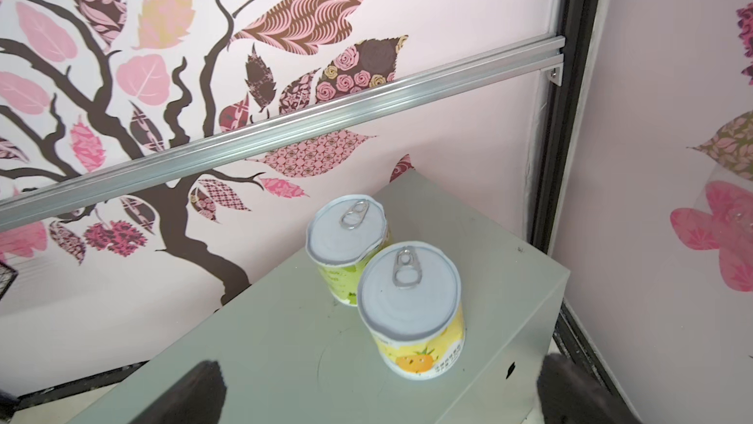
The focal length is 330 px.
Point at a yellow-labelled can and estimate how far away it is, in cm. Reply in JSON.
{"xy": [411, 309], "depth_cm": 22.4}
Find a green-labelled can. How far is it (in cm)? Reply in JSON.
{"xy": [348, 253], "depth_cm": 26.8}
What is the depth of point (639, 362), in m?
0.470
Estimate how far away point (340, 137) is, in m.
0.494
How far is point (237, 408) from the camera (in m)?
0.262
